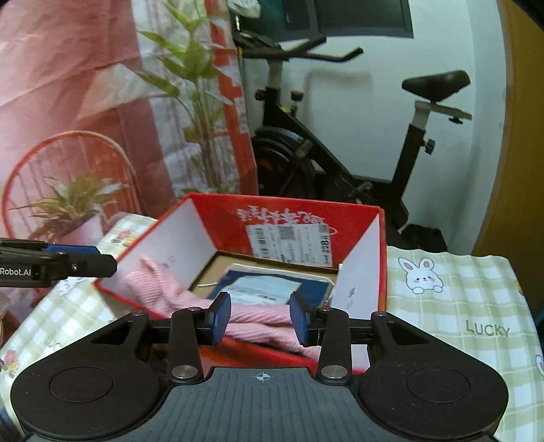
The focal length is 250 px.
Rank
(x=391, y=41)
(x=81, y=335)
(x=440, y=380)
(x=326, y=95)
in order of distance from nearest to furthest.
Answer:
(x=440, y=380) → (x=81, y=335) → (x=391, y=41) → (x=326, y=95)

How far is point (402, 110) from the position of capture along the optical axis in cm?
87.0

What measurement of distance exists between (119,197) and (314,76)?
1013 millimetres

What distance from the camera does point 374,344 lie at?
7.6 cm

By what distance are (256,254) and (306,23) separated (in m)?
1.298

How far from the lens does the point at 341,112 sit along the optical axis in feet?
3.451

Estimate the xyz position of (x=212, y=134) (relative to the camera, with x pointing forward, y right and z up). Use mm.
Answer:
(837, -169, 367)

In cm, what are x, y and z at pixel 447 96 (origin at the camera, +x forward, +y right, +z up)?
(50.1, 54.6, 41.2)

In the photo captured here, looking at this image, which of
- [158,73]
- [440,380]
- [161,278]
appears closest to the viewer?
[440,380]

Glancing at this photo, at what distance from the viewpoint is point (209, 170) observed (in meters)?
0.882

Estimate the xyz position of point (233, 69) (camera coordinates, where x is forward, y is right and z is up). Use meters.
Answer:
(0.796, -0.098, 0.629)

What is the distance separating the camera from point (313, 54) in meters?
0.899

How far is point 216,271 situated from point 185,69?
2.166 feet

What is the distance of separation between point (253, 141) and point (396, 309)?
0.970 meters

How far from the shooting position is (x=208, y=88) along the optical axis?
2.481 feet

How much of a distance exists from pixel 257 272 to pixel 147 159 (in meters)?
0.516

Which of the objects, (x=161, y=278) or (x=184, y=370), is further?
(x=161, y=278)

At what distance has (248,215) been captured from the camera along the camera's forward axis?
39.1 centimetres

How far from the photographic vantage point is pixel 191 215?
1.370 ft

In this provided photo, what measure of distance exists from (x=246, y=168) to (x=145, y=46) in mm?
621

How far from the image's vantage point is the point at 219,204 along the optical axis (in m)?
0.400

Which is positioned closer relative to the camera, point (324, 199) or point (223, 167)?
point (223, 167)

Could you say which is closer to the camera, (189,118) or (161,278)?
(161,278)
